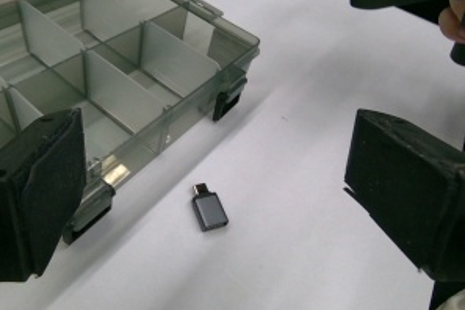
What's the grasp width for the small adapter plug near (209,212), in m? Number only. 0.015
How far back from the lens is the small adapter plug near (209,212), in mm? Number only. 181
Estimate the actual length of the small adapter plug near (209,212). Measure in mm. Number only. 27
